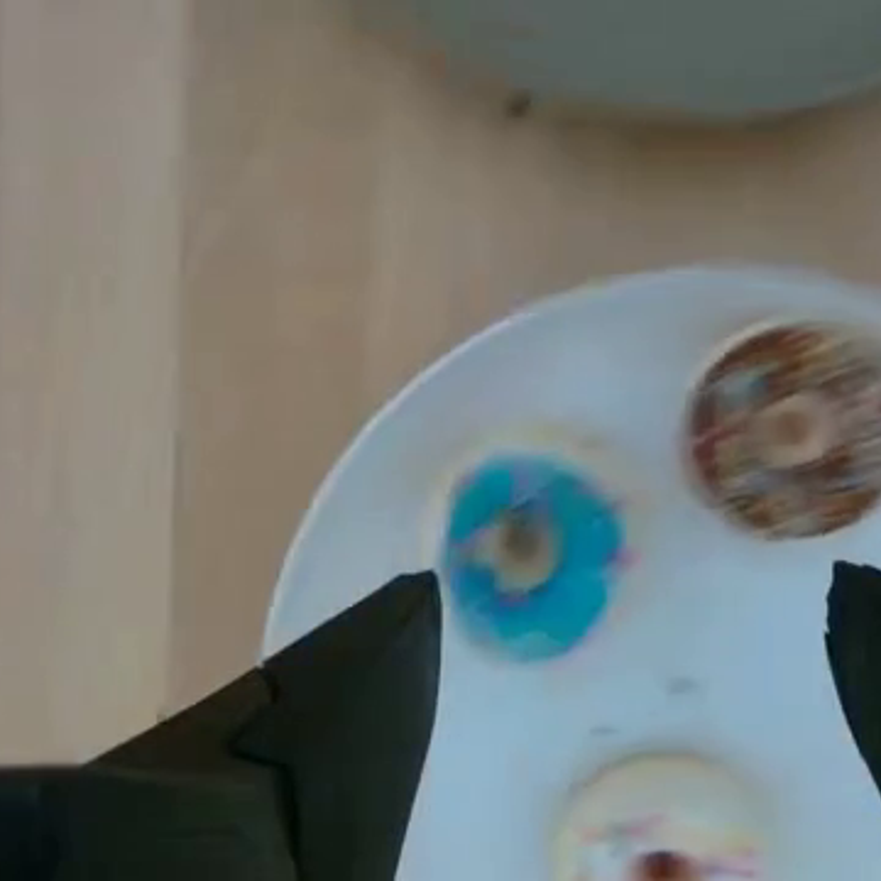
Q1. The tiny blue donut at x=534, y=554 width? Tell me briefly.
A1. Maybe 4.3 cm.

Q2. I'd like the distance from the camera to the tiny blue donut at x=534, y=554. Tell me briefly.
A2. Roughly 17.7 cm from the viewpoint.

